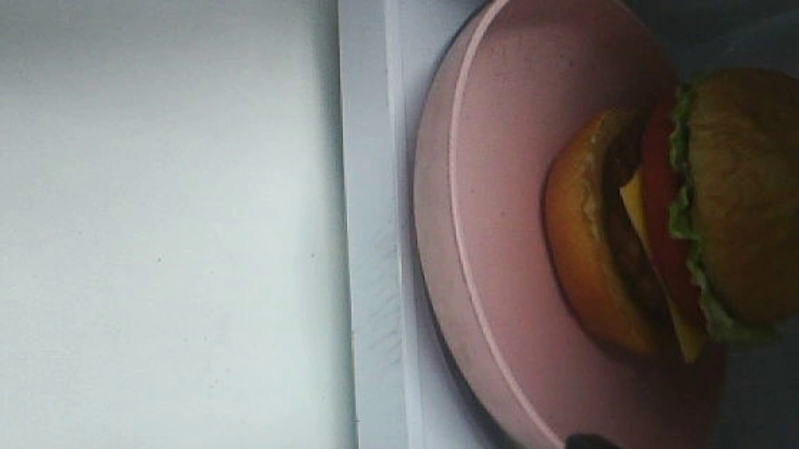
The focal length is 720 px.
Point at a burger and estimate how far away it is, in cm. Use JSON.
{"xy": [673, 197], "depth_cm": 25.7}
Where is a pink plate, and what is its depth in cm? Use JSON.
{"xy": [548, 56], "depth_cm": 30.3}
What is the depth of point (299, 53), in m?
0.297
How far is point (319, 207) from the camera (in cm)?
29.6
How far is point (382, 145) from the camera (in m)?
0.260
